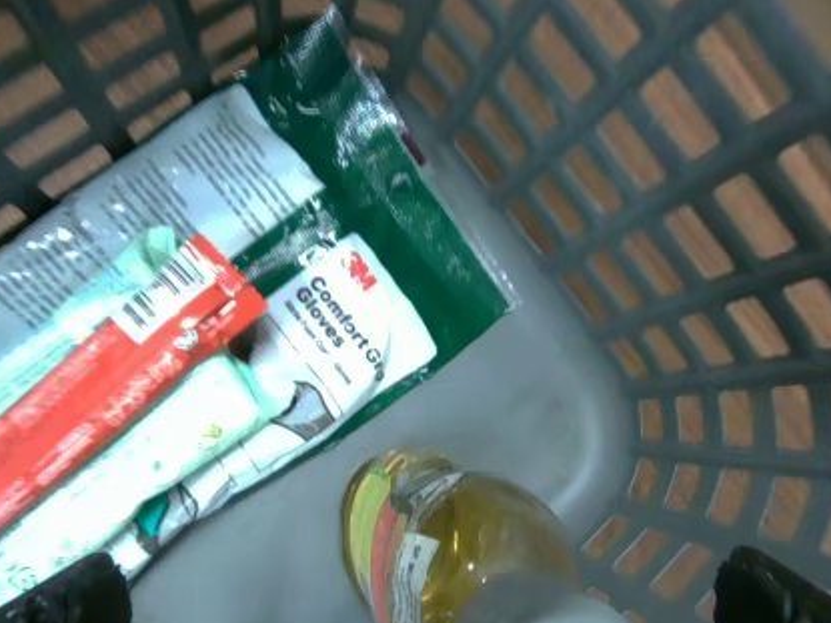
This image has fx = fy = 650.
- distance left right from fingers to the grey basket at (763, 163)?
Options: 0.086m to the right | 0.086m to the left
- 0.086m to the right
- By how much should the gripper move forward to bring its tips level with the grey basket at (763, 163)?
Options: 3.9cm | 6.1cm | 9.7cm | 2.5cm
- 9.7cm
